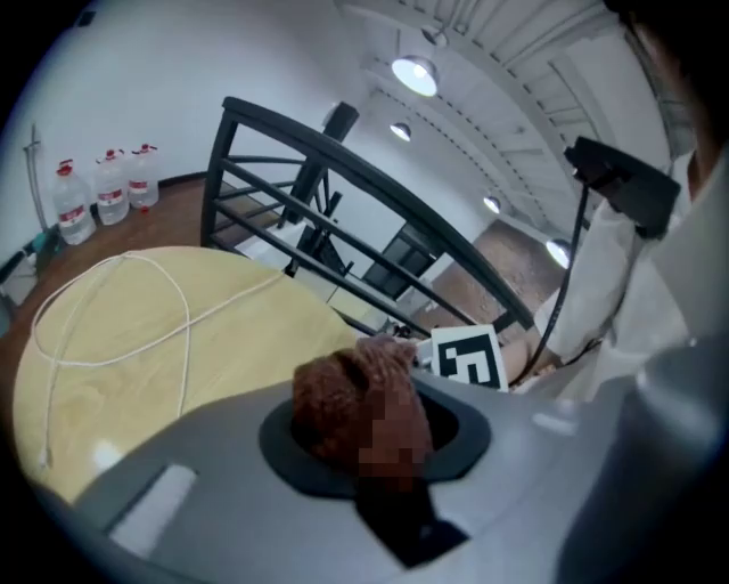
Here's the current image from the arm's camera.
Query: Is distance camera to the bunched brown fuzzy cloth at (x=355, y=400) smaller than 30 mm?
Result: No.
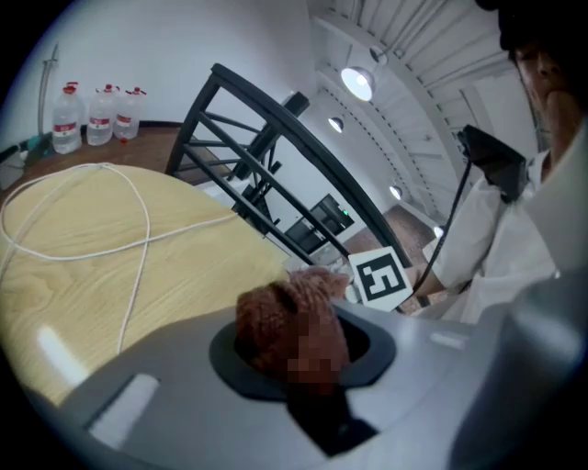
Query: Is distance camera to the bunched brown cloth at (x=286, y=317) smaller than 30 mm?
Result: No.
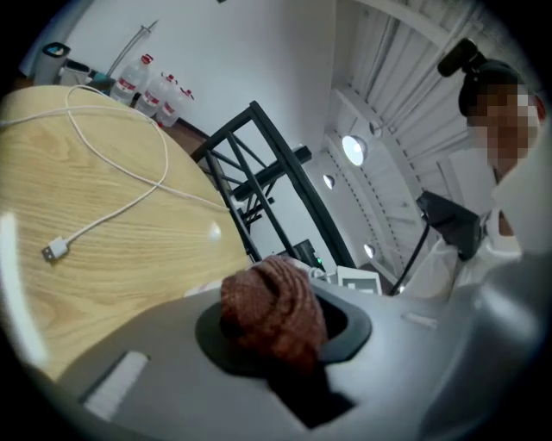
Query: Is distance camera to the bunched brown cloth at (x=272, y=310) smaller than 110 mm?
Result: Yes.
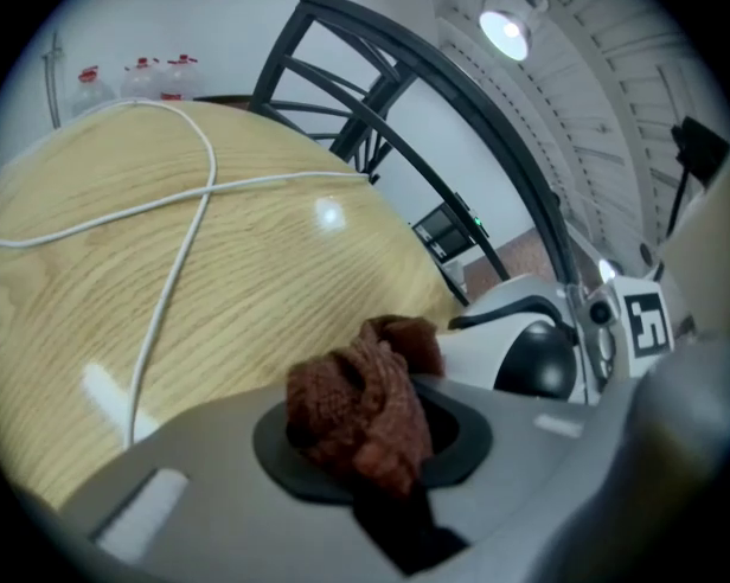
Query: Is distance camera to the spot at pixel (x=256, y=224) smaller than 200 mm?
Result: Yes.
